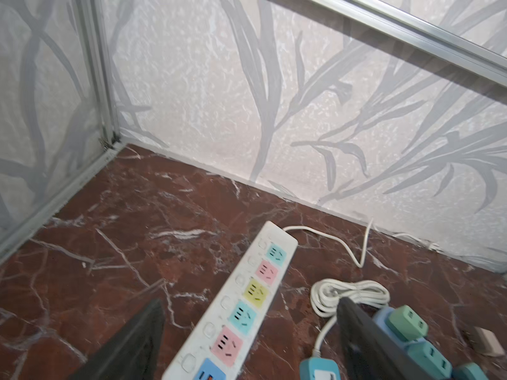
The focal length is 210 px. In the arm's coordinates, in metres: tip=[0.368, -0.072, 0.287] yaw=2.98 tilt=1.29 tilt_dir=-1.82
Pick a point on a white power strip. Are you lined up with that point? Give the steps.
White power strip: at (210, 358)
Spot straight below the gripper: below the picture
Offset right in the picture ≈ 0.027 m
Offset up in the picture ≈ 0.029 m
Picture right, in the arm's axes = (cos(yaw), sin(yaw)) = (cos(2.98), sin(2.98)) = (-0.987, 0.161)
Picture up, in the arm's axes = (-sin(yaw), cos(yaw)) = (-0.161, -0.987)
Move = offset right * picture right + offset up * picture up = 0.027 * (-0.987, 0.161) + 0.029 * (-0.161, -0.987) = (-0.031, -0.024) m
Target = tip + move = (0.368, -0.072) + (-0.031, -0.024) = (0.337, -0.096) m
Length of the move = sqrt((-0.031)^2 + (-0.024)^2) = 0.039 m
Lined up (within 0.02 m)? 0.039 >= 0.02, so no
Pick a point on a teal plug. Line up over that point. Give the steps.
Teal plug: at (319, 364)
Spot straight below the gripper: below the picture
Offset right in the picture ≈ 0.189 m
Offset up in the picture ≈ 0.029 m
Picture right, in the arm's axes = (cos(yaw), sin(yaw)) = (cos(2.98), sin(2.98)) = (-0.987, 0.161)
Picture up, in the arm's axes = (-sin(yaw), cos(yaw)) = (-0.161, -0.987)
Move = offset right * picture right + offset up * picture up = 0.189 * (-0.987, 0.161) + 0.029 * (-0.161, -0.987) = (-0.191, 0.002) m
Target = tip + move = (0.368, -0.072) + (-0.191, 0.002) = (0.177, -0.070) m
Length of the move = sqrt((-0.191)^2 + 0.002^2) = 0.191 m
Already lined up (within 0.02 m)? 0.191 >= 0.02, so no
